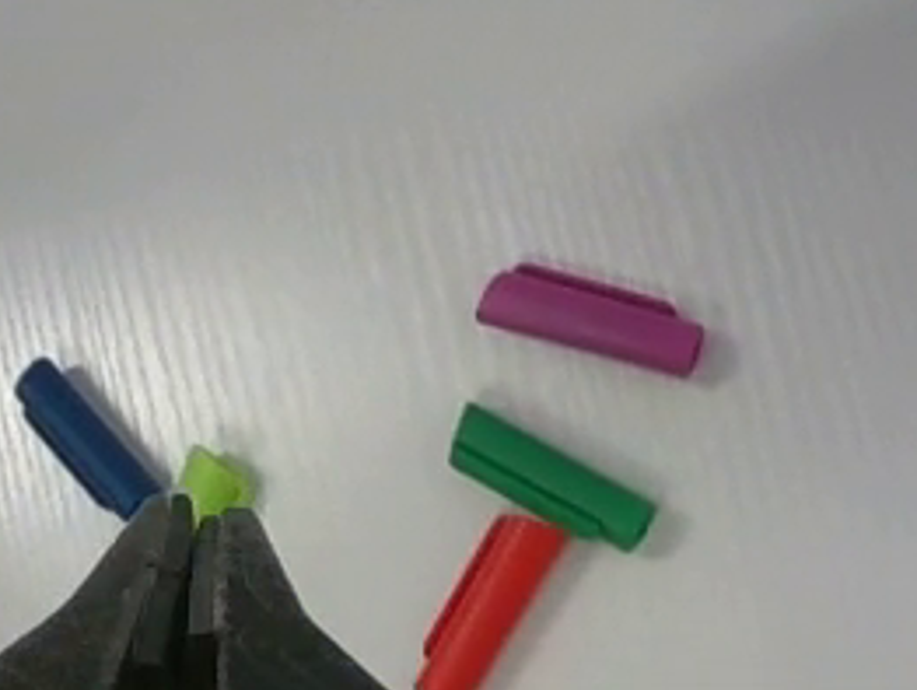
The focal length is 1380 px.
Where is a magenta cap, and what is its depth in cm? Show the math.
Pixel: (533, 302)
Opposite edges: (486, 288), (702, 345)
Apparent size = √((702 − 486)² + (345 − 288)²) = 223 px
Actual size ≈ 4.2 cm
Distance = focal length × actual size ÷ apparent size = 1380 × 4.2 ÷ 223 = 26.0 cm
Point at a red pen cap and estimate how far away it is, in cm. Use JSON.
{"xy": [519, 551], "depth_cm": 25.9}
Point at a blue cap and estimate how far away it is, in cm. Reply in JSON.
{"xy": [68, 425], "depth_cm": 30.1}
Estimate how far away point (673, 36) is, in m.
0.27
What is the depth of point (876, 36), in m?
0.26
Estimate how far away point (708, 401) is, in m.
0.26
